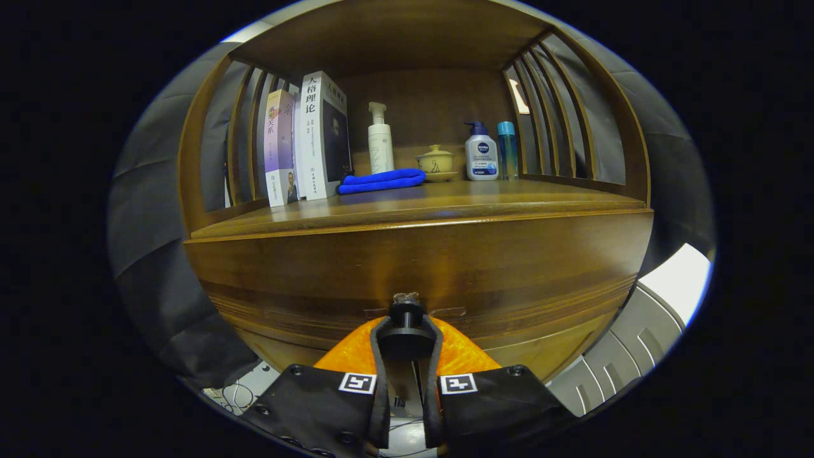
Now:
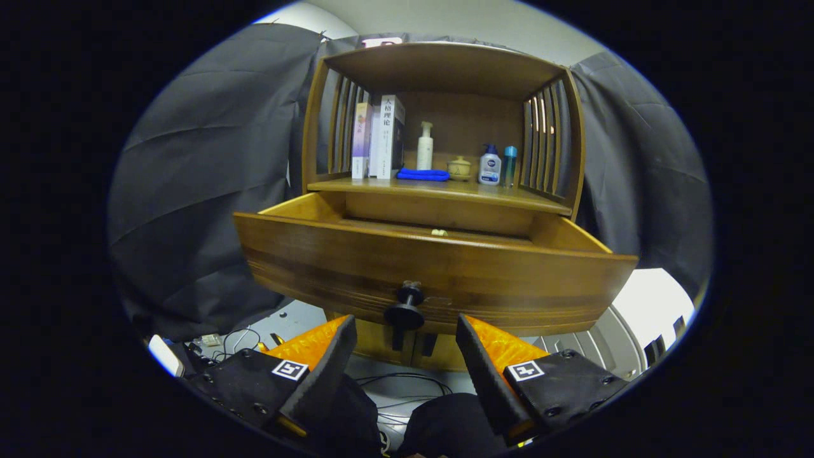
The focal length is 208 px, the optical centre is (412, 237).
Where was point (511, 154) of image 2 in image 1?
[507, 132]
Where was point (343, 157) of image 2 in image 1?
[256, 177]
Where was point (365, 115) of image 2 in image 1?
[279, 106]
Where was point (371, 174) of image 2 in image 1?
[301, 195]
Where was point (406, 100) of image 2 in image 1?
[346, 85]
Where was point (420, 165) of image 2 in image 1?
[375, 167]
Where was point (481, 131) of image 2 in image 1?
[455, 111]
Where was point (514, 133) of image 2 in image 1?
[500, 108]
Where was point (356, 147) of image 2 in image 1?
[268, 157]
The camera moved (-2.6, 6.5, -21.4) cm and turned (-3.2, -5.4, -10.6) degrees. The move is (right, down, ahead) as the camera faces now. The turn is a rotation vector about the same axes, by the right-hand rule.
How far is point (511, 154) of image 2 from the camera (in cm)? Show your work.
Same point in image 1: (507, 132)
Lens distortion: too large to triangulate
Depth by eye ≈ 50.6 cm
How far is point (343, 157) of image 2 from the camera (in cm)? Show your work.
Same point in image 1: (256, 177)
Lens distortion: too large to triangulate
Depth by eye ≈ 50.6 cm
